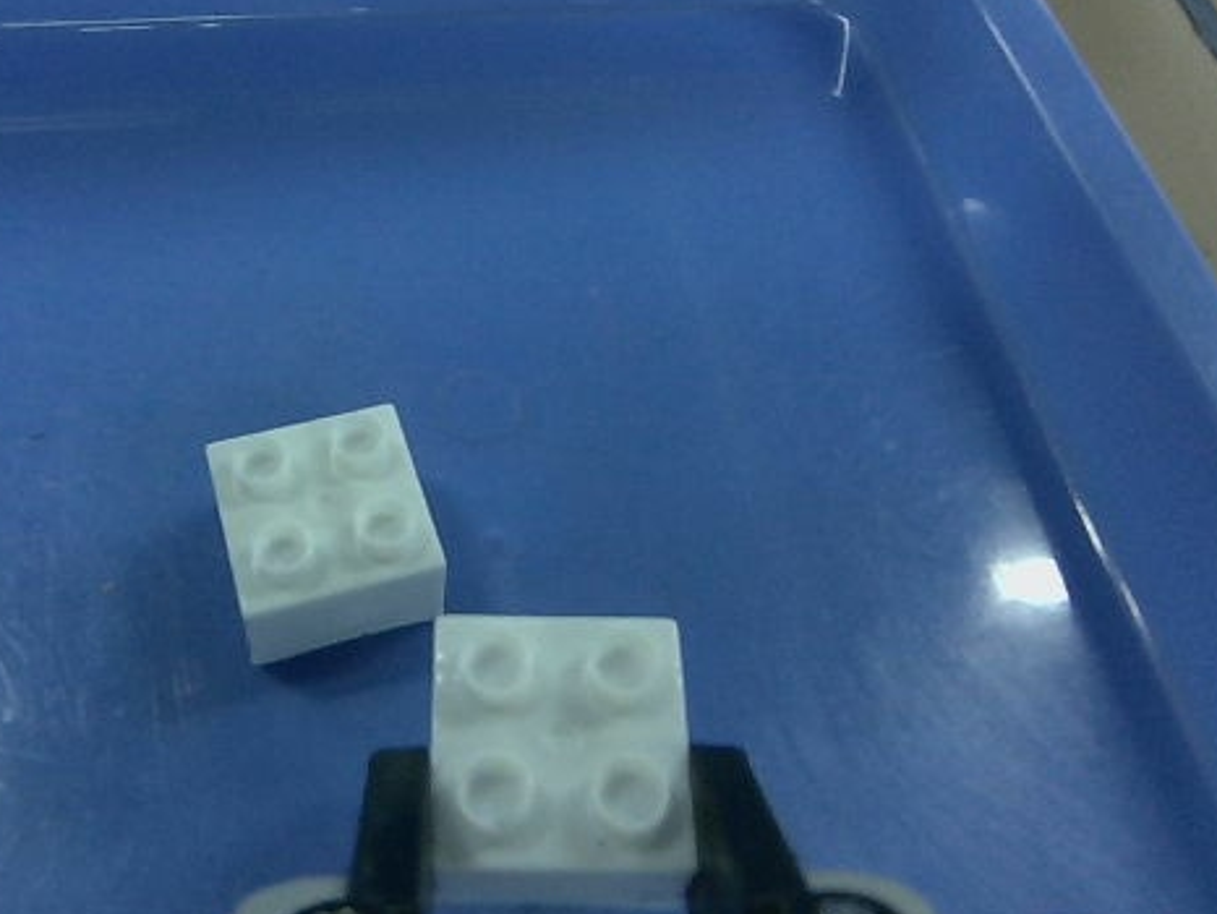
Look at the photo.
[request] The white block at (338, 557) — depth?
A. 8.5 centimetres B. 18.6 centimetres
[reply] B
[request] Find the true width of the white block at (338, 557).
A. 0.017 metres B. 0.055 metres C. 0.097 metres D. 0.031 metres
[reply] D
